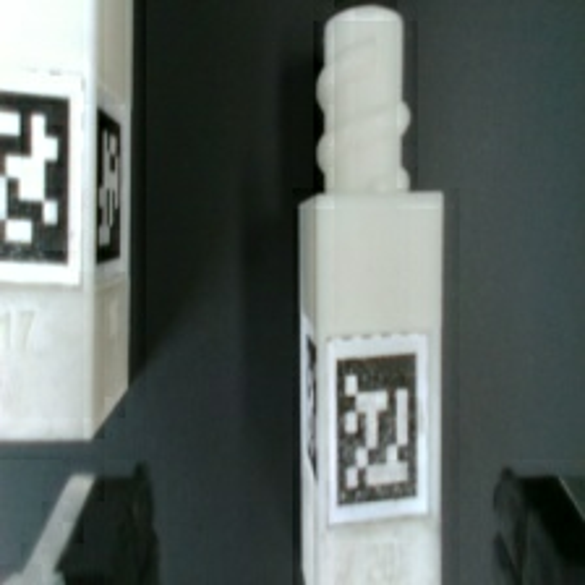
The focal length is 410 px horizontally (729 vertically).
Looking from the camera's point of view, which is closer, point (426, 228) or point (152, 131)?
point (426, 228)

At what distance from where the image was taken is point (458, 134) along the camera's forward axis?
12.7 centimetres

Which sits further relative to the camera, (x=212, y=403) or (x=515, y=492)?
(x=212, y=403)

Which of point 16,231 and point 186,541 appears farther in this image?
point 186,541

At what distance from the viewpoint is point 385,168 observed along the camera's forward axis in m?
0.098

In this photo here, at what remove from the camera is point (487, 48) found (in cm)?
12.7

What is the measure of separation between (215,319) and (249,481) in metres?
0.029

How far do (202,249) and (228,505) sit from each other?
4.3cm

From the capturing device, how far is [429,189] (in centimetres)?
12.7

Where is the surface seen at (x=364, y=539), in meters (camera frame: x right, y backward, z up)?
(0.016, -0.096, -0.033)

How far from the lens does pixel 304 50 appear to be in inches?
4.70

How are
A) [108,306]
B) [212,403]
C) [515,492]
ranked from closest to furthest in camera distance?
[515,492] < [108,306] < [212,403]

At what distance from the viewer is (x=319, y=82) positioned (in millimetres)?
104

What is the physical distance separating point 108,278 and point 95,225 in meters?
0.011

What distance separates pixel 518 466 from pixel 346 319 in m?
0.079

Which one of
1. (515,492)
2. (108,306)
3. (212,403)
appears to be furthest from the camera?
(212,403)

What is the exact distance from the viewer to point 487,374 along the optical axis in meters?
0.132

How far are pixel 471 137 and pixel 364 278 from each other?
0.057 metres

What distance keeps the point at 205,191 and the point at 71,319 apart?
4.2 cm

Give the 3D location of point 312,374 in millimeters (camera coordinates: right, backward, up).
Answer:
(4, -103, -12)

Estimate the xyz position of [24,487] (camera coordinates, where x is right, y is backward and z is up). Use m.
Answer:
(-0.076, -0.115, -0.031)

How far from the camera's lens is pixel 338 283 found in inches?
3.65

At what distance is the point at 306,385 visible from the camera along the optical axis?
0.112 meters
